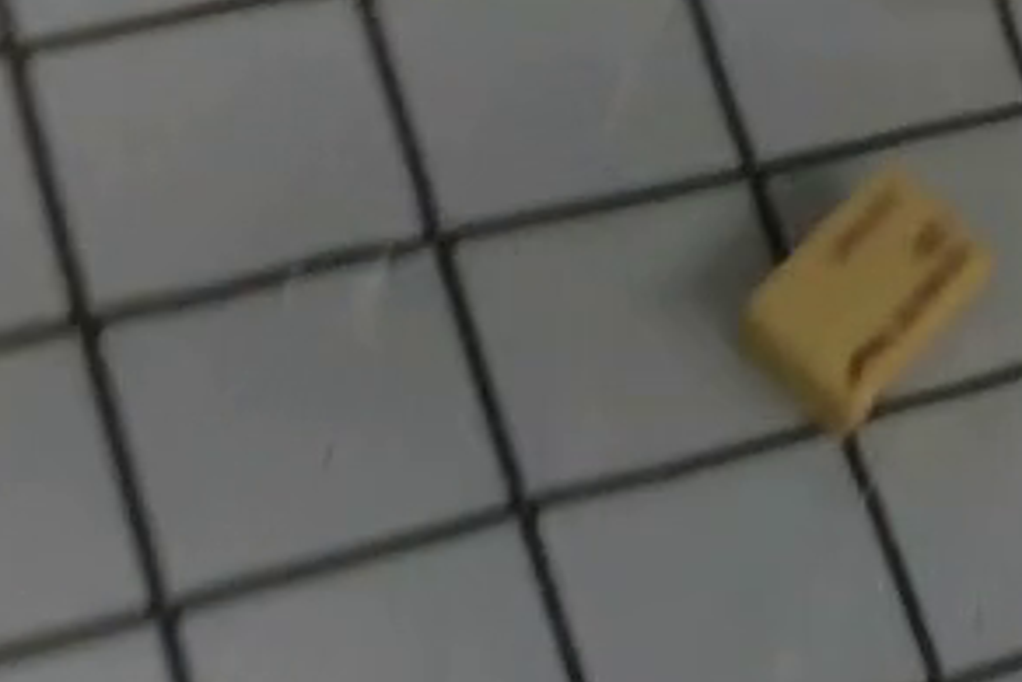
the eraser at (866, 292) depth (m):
0.316
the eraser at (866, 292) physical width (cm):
2.5
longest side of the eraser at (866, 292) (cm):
3.8
